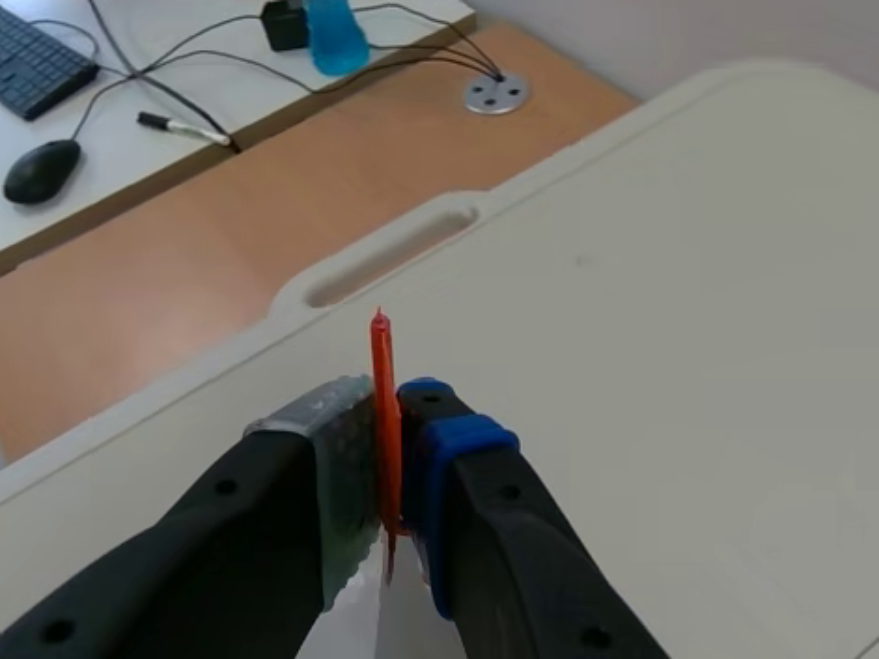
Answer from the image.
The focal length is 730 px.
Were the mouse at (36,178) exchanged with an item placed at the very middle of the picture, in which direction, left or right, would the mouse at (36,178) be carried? right
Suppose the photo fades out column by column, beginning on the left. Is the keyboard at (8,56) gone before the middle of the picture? yes
